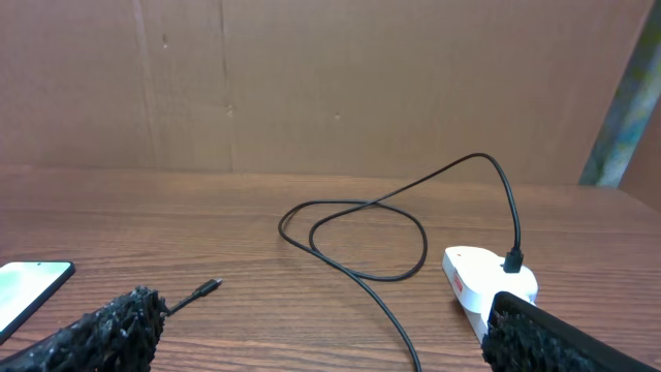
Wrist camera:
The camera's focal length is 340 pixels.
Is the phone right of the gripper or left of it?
left
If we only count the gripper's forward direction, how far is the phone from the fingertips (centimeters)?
20.0 centimeters
